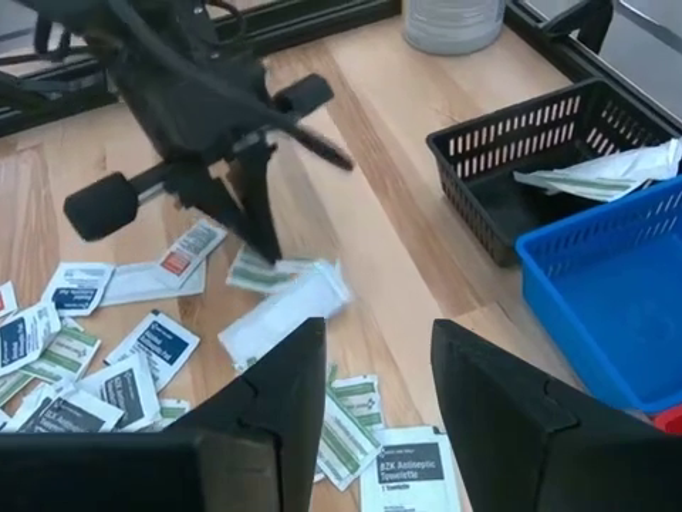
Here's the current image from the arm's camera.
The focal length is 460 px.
If you stood in front of the camera looking at it, would the blue bin near [655, 275] be on your right? -> no
If you covered the left half of this photo with your hand, would most of the black bin near [577, 125] still be visible? -> yes
